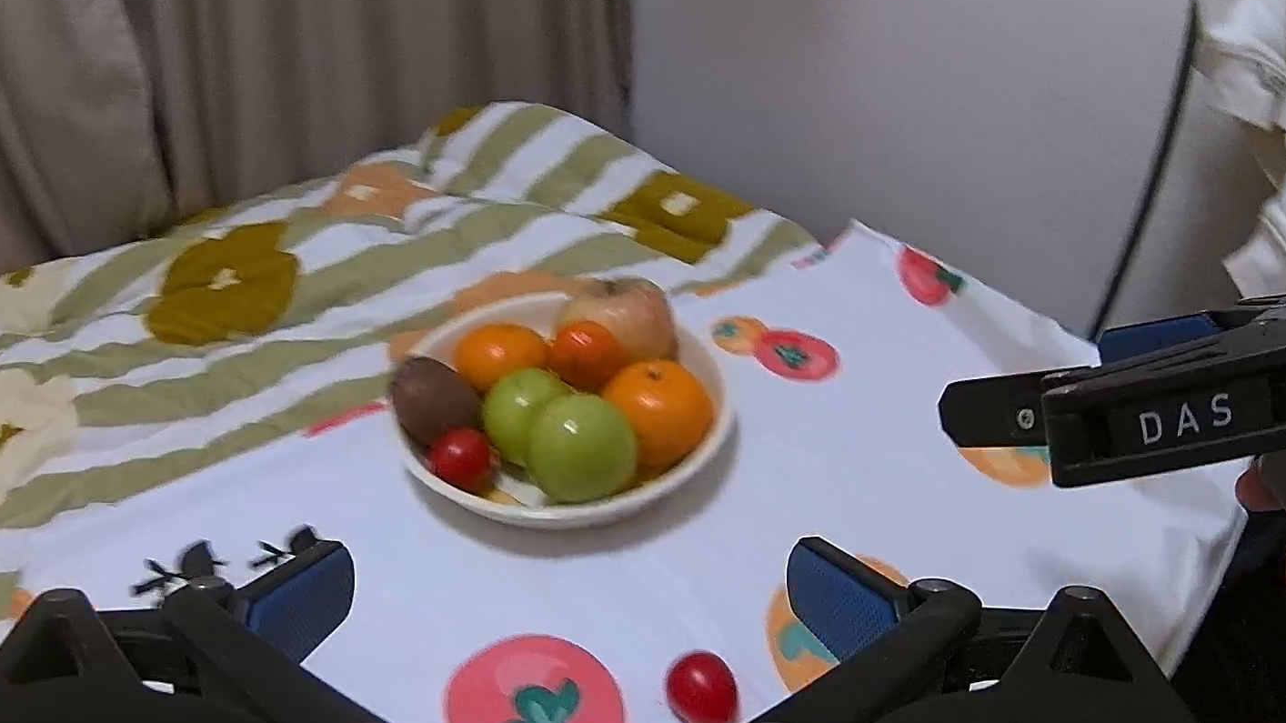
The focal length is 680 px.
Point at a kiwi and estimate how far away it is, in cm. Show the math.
Position in the image: (435, 398)
Opposite edges: (417, 357), (447, 432)
Apparent size = √((447 - 417)² + (432 - 357)²) = 81 px
Actual size ≈ 4.5 cm
Depth = focal length · actual size / apparent size = 680 · 4.5 / 81 = 37.8 cm
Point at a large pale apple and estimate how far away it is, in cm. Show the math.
Position in the image: (626, 312)
Opposite edges: (580, 294), (675, 337)
Apparent size = √((675 - 580)² + (337 - 294)²) = 104 px
Actual size ≈ 6.2 cm
Depth = focal length · actual size / apparent size = 680 · 6.2 / 104 = 40.5 cm
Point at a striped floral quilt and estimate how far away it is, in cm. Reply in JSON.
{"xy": [216, 298], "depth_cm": 88.5}
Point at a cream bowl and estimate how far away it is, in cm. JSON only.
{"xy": [567, 513], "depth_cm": 31.4}
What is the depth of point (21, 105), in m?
0.83
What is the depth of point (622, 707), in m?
0.27
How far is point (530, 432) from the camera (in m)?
0.32
